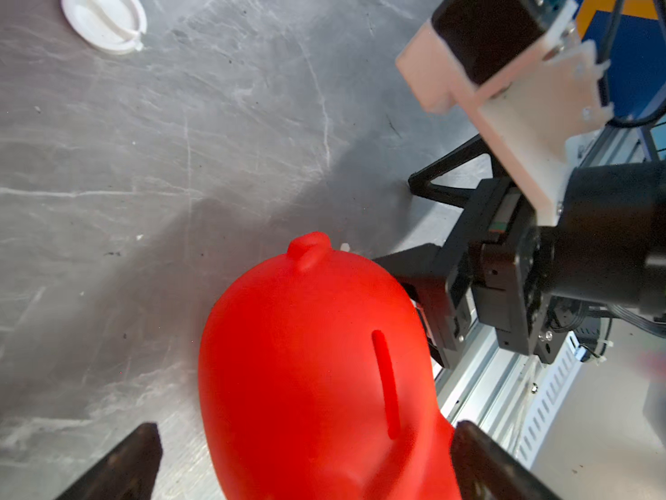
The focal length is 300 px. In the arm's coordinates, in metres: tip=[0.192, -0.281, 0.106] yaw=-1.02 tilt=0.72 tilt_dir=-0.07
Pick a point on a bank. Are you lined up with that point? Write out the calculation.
Bank: pixel (307, 375)
Going straight down, the gripper lands at: (309, 438)
Error right in the picture ≈ -0.002 m
Error up in the picture ≈ 0.019 m
Picture right, in the arm's axes = (cos(yaw), sin(yaw)) = (cos(-1.02), sin(-1.02)) = (0.523, -0.852)
Picture up, in the arm's axes = (-sin(yaw), cos(yaw)) = (0.852, 0.523)
Move = error right × picture right + error up × picture up = -0.002 × (0.523, -0.852) + 0.019 × (0.852, 0.523) = (0.015, 0.012) m
New position = tip + move = (0.192, -0.281) + (0.015, 0.012) = (0.207, -0.269) m
Length of the move = √(0.015² + 0.012²) = 0.019 m
Lined up (within 0.02 m)? 0.019 < 0.02, so yes
